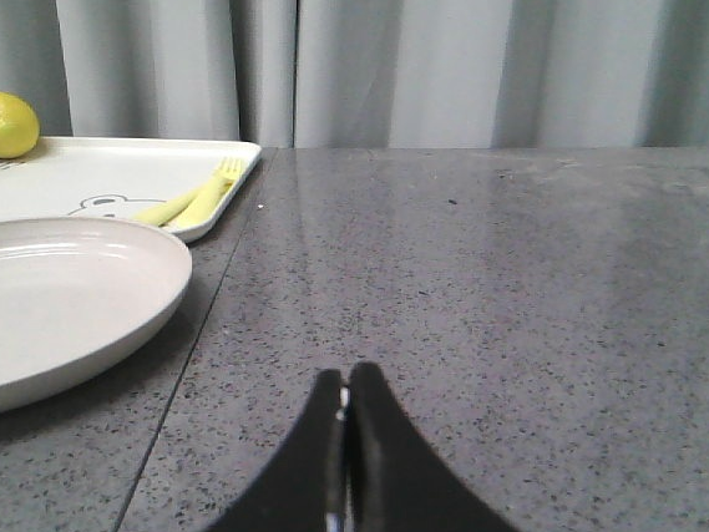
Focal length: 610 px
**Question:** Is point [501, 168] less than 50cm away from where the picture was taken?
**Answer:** no

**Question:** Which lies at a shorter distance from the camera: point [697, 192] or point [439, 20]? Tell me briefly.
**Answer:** Going with point [697, 192].

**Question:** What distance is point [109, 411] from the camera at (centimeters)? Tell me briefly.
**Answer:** I'd estimate 26.6cm.

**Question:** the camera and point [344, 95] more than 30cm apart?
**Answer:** yes

